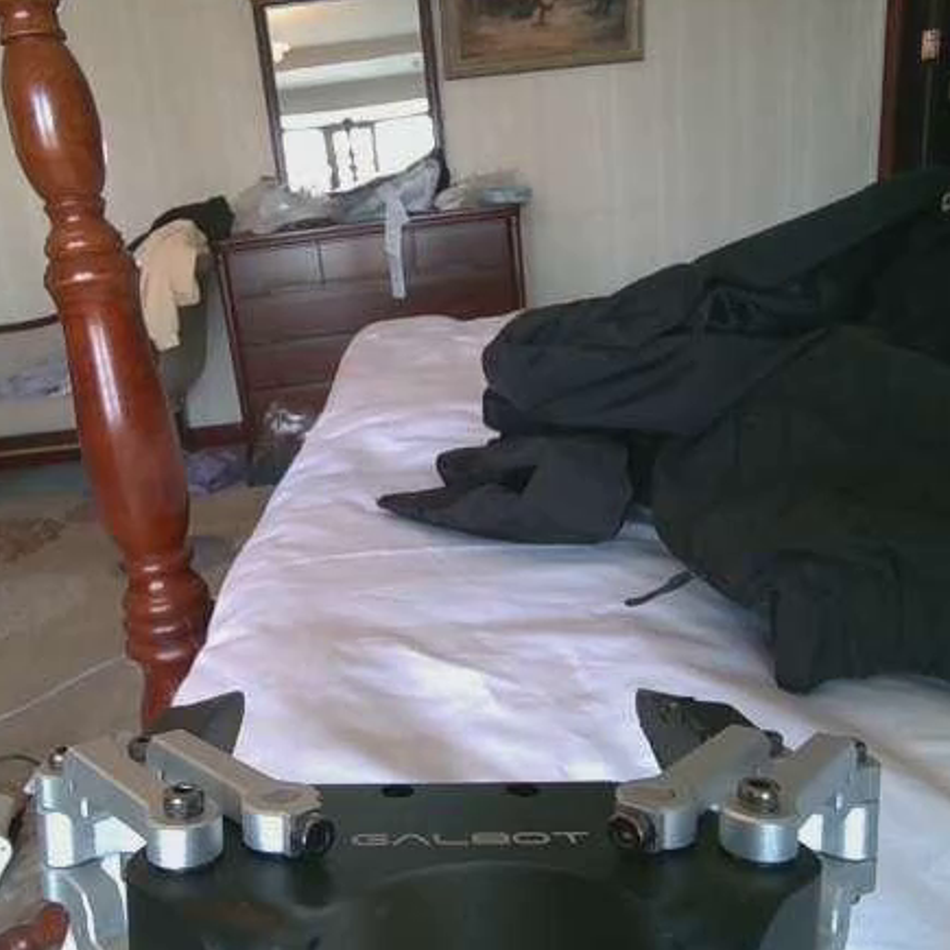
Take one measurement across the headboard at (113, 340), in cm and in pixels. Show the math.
True size: about 7.3 cm
Opposite edges: (69, 351), (146, 333)
Size in the image = sqrt((146 - 69)^2 + (351 - 333)^2) = 79 px
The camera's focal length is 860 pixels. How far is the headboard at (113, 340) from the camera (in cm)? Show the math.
Distance from the camera = focal length * true size / size in the image = 860 * 7.3 / 79 = 79.5 cm
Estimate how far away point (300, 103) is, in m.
3.516
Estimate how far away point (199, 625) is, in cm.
93.1
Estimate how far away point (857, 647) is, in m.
0.377
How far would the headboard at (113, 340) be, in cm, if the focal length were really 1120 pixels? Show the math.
Distance from the camera = focal length * true size / size in the image = 1120 * 7.3 / 79 = 103.5 cm
